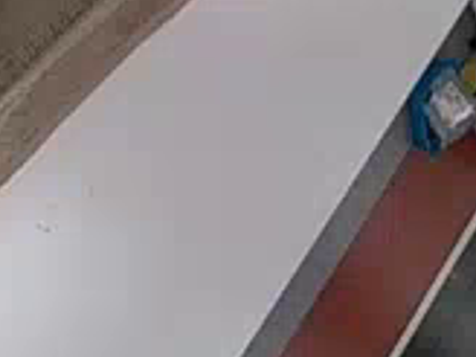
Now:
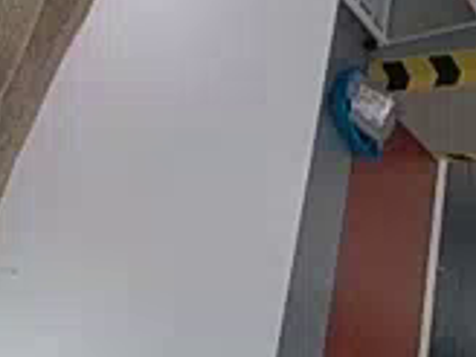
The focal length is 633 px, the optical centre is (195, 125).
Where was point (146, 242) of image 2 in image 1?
[168, 230]
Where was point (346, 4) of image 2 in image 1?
[472, 5]
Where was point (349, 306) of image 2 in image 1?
[351, 278]
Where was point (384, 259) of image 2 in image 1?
[402, 249]
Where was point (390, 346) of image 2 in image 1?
[373, 326]
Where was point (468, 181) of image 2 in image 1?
out of view
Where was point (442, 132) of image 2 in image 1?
out of view
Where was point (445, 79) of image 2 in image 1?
out of view
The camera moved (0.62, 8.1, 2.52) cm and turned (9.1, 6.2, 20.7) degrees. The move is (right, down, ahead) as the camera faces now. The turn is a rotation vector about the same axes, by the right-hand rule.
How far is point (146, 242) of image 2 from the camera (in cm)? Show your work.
Match in image 1: (168, 230)
Lens distortion: small
Corrected for the turn = (168, 230) rotated by (-9.1, -6.2, -20.7) degrees = (157, 352)
Shift in y = 352 - 242 = 110 px
Pixels from centre = 352 - 125 = 227 px
Depth = (focal length * move down - pixels from centre * move ahead) / shift = (633 * 8.1 - 227 * 2.52) / 110 = (5127.3 - 572.04) / 110 = 4555.26 / 110 = 41.4 cm
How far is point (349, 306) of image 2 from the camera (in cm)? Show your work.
Match in image 1: (351, 278)
Lens distortion: small
Corrected for the turn = (351, 278) rotated by (-9.1, -6.2, -20.7) degrees = (349, 326)
Shift in y = 326 - 306 = 20 px
Pixels from centre = 326 - 125 = 201 px
Depth = (focal length * move down - pixels from centre * move ahead) / shift = (633 * 8.1 - 201 * 2.52) / 20 = (5127.3 - 506.52) / 20 = 4620.78 / 20 = 231.0 cm
